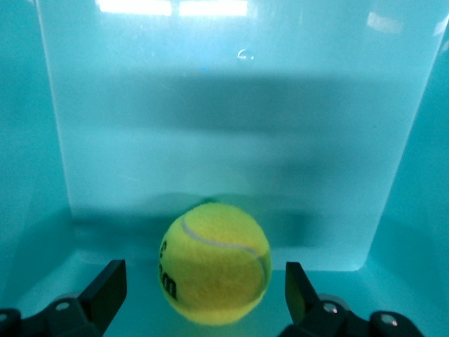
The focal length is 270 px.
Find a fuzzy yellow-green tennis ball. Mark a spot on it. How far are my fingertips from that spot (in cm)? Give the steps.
Where the fingertips would meet: pixel (208, 268), depth ≈ 16.4 cm
Fuzzy yellow-green tennis ball: pixel (215, 258), depth ≈ 14.2 cm
Forward = object depth - fingertip depth = 14.2 - 16.4 = -2.2 cm
Right of the fingertips ≈ 0.5 cm
Down from the fingertips ≈ -1.4 cm
Distance = √(forward² + right² + down²) = √((-2.2)² + 0.5² + (-1.4)²) = 2.7 cm
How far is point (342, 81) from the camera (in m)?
0.16
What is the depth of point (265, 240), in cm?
16.0
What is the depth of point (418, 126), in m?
0.17
